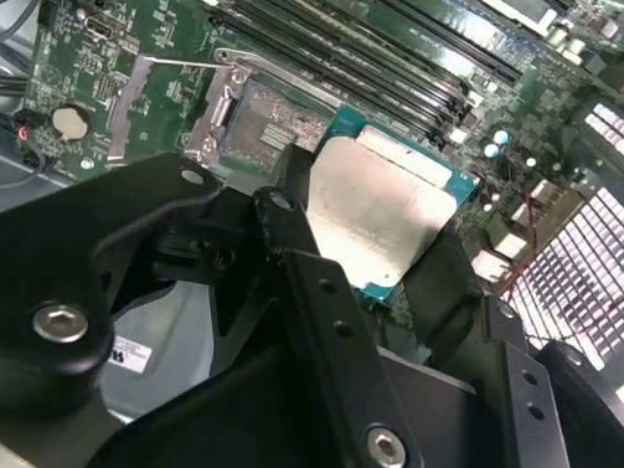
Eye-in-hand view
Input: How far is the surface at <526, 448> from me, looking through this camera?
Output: 74 millimeters
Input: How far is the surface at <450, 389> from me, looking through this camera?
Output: 90 millimeters
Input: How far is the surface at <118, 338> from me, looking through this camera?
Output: 251 millimeters
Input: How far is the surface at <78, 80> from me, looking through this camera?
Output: 288 millimeters
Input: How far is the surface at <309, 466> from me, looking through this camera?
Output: 64 millimeters
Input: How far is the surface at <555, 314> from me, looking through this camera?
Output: 247 millimeters
